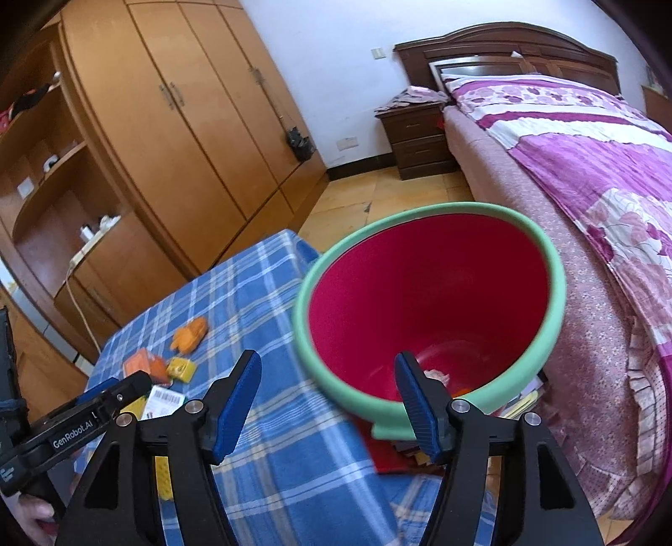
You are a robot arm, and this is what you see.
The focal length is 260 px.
Need to know the nearer one: pixel x=248, y=430 or pixel x=410, y=161. -> Pixel x=248, y=430.
Does pixel x=357, y=486 lie beyond 6cm of the camera? -> Yes.
From the viewpoint of this shot, is pixel x=536, y=305 under 30cm away? -> Yes.
what is distance between pixel x=398, y=174 and pixel x=187, y=110 -> Approximately 150.9cm.
